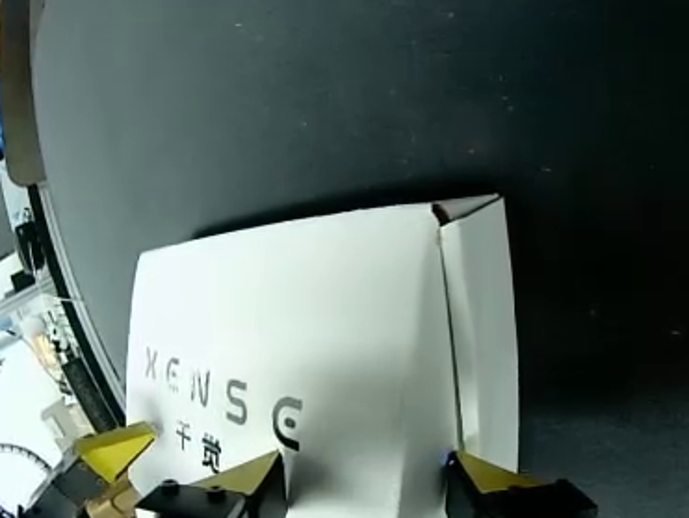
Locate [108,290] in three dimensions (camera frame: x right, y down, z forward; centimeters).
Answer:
(-30.5, 2.9, 43.9)

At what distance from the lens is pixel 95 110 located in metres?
0.312

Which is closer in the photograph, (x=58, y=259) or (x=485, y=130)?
(x=485, y=130)

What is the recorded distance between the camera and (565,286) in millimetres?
108

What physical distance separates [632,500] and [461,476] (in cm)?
9.7

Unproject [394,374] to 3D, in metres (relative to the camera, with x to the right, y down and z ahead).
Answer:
(0.012, 0.027, 0.087)

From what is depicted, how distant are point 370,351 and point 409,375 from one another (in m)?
0.012

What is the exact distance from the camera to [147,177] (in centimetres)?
26.5

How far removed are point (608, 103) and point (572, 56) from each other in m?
0.016

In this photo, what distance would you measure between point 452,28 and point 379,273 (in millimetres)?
82

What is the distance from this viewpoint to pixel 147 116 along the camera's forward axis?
0.241 meters

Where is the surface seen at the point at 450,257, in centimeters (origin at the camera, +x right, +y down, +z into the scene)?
(2.5, -0.1, 9.1)

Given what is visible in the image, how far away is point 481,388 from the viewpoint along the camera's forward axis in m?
0.097

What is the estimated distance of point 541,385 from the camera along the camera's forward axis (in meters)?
0.121

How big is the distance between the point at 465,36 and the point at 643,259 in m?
0.085

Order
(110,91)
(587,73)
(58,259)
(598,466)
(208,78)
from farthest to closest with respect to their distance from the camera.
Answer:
(58,259)
(110,91)
(208,78)
(598,466)
(587,73)

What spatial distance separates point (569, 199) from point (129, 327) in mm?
473

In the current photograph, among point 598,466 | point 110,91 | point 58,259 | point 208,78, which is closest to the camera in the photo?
point 598,466

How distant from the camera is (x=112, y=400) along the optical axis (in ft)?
3.674

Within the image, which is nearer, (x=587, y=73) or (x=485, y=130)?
(x=587, y=73)

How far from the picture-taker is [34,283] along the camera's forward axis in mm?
1038

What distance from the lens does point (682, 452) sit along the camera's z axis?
0.283 feet
